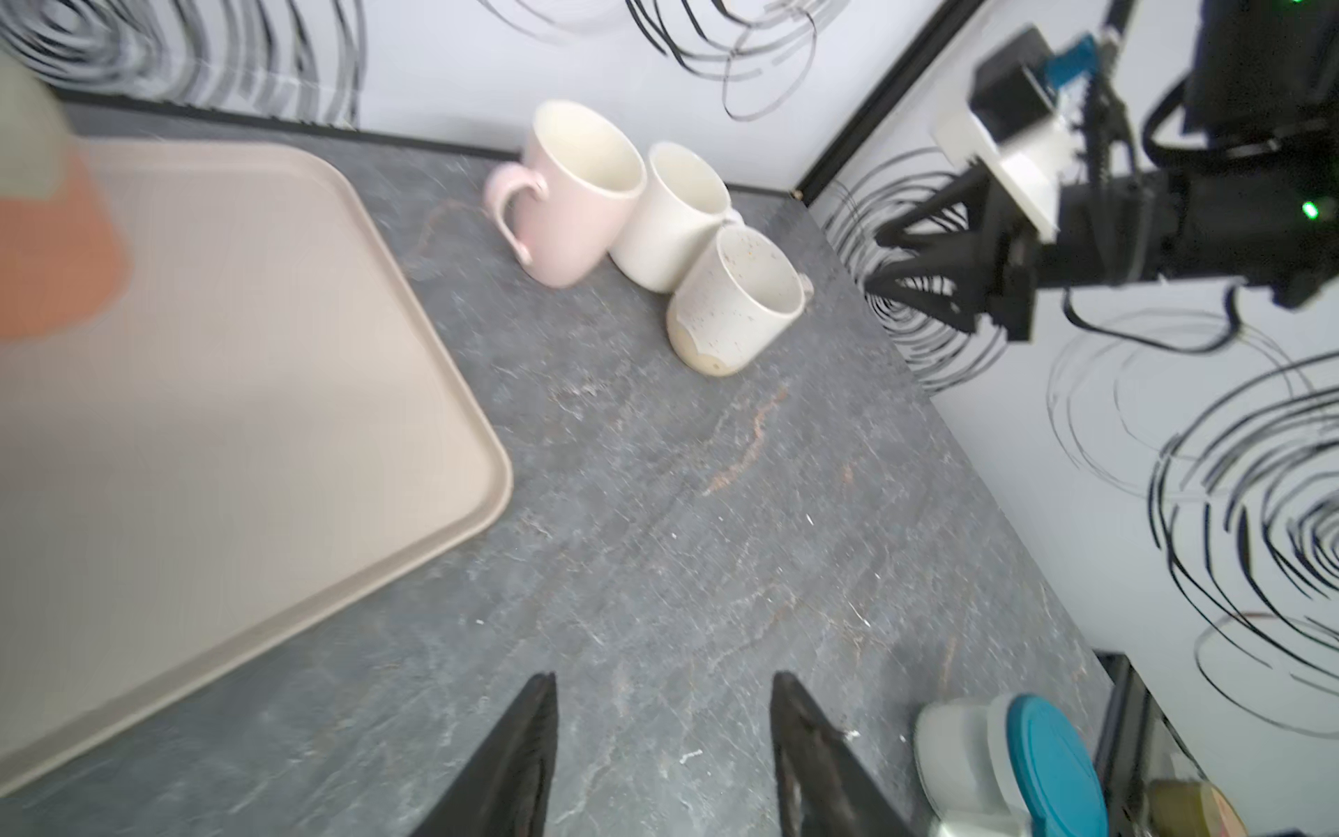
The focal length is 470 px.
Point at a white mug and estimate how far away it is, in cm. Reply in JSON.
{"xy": [741, 294], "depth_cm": 34.6}
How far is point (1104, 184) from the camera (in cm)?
23.8
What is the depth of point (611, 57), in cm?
43.9
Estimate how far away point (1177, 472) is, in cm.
51.2
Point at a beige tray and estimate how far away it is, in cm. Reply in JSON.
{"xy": [253, 451], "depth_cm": 23.1}
